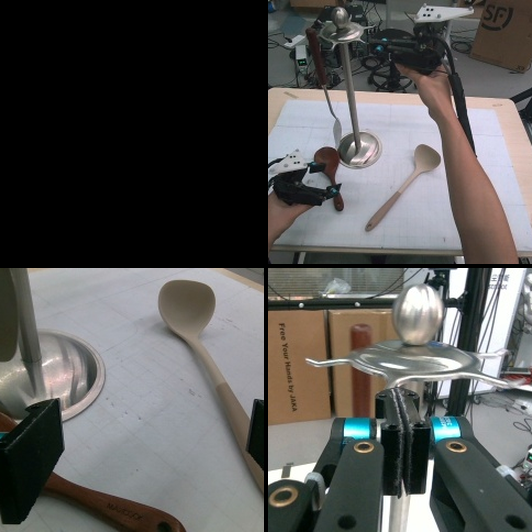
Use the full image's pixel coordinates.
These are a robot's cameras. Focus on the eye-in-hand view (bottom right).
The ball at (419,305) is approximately 3.0 cm in width.
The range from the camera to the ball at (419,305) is 13.7 cm.
